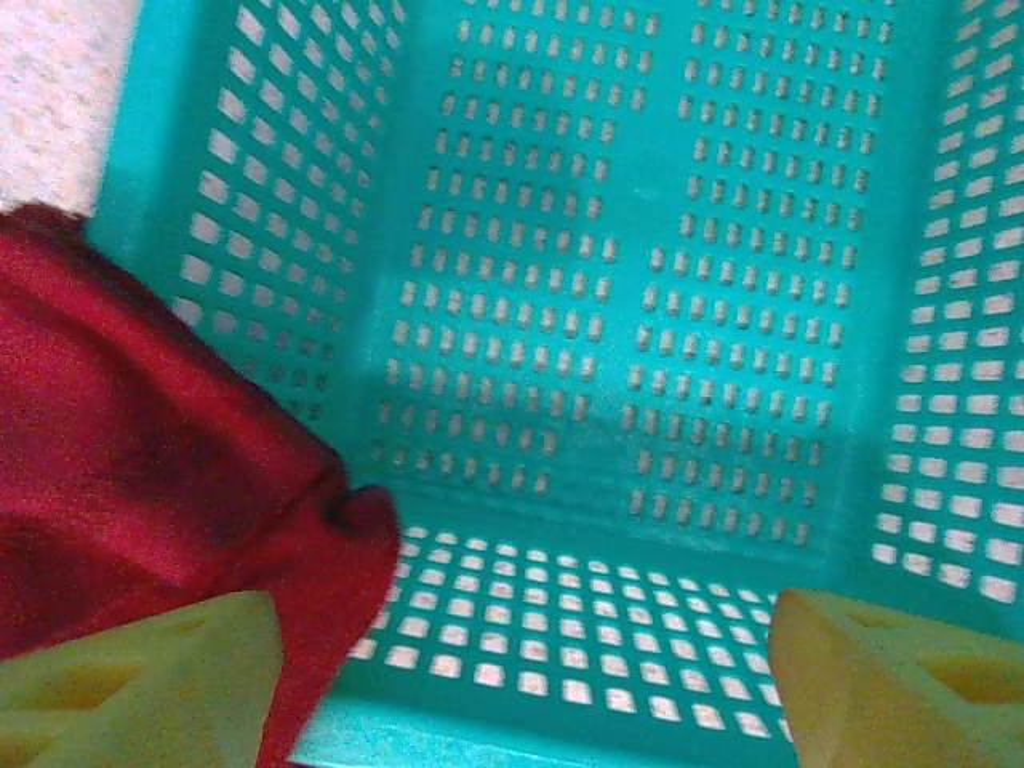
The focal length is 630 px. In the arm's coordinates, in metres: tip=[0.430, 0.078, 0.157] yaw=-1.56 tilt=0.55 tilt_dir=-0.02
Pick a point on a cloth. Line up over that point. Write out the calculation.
Cloth: pixel (162, 488)
Spot straight below the gripper: (515, 518)
Offset right in the picture ≈ -0.066 m
Offset up in the picture ≈ 0.019 m
Picture right, in the arm's axes = (cos(yaw), sin(yaw)) = (cos(-1.56), sin(-1.56)) = (0.011, -1.000)
Picture up, in the arm's axes = (-sin(yaw), cos(yaw)) = (1.000, 0.011)
Move = offset right × picture right + offset up × picture up = -0.066 × (0.011, -1.000) + 0.019 × (1.000, 0.011) = (0.018, 0.066) m
Goal = tip + move = (0.430, 0.078) + (0.018, 0.066) = (0.448, 0.144) m
Distance to move = √(0.018² + 0.066²) = 0.068 m
Lined up to begin with (within 0.02 m)? 0.068 ≥ 0.02, so no
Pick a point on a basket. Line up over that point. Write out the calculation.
Basket: pixel (642, 284)
Spot straight below the gripper: (515, 518)
Offset right in the picture ≈ 0.050 m
Offset up in the picture ≈ 0.087 m
Picture right, in the arm's axes = (cos(yaw), sin(yaw)) = (cos(-1.56), sin(-1.56)) = (0.011, -1.000)
Picture up, in the arm's axes = (-sin(yaw), cos(yaw)) = (1.000, 0.011)
Move = offset right × picture right + offset up × picture up = 0.050 × (0.011, -1.000) + 0.087 × (1.000, 0.011) = (0.088, -0.049) m
Goal = tip + move = (0.430, 0.078) + (0.088, -0.049) = (0.518, 0.029) m
Distance to move = √(0.088² + (-0.049)²) = 0.101 m
Lined up to begin with (within 0.02 m)? 0.101 ≥ 0.02, so no
